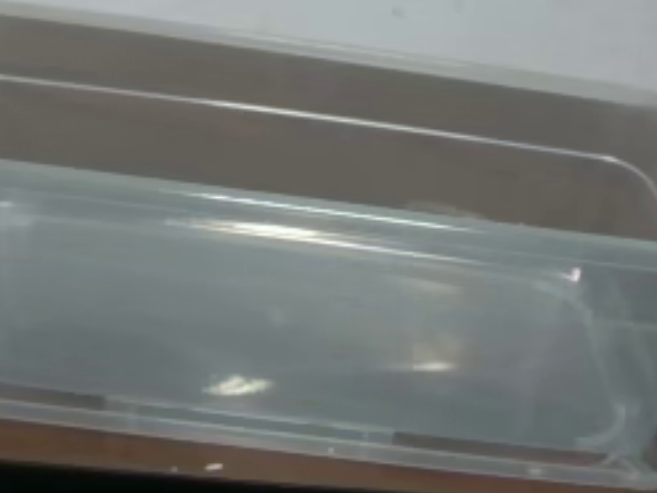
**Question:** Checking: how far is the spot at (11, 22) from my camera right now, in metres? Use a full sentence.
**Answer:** The camera is separated from the spot at (11, 22) by 0.358 metres.

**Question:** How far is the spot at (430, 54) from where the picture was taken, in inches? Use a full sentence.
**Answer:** The spot at (430, 54) lies at roughly 23.4 inches from the camera.

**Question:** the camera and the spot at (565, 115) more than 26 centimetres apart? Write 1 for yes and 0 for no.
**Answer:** 1

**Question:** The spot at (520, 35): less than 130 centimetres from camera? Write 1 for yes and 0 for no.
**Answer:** 1

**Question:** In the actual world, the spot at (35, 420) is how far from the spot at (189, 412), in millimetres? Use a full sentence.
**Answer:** The estimated distance from the spot at (189, 412) to the spot at (35, 420) is 54 millimetres.

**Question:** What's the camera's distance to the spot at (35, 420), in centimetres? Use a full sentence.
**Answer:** The z-distance from the camera to the spot at (35, 420) is 30.9 centimetres.

